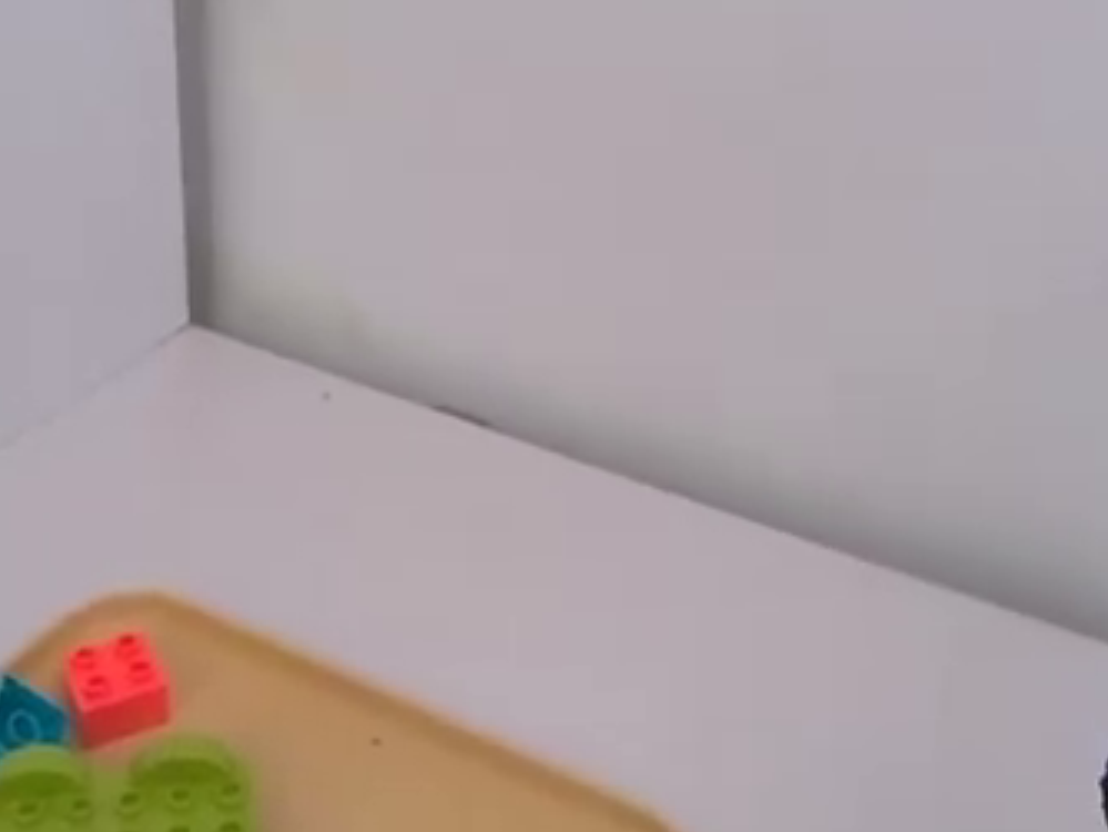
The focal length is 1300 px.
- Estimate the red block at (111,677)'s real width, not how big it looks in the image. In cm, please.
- It measures about 3.3 centimetres.
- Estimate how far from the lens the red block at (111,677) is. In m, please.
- It's about 0.480 metres away.
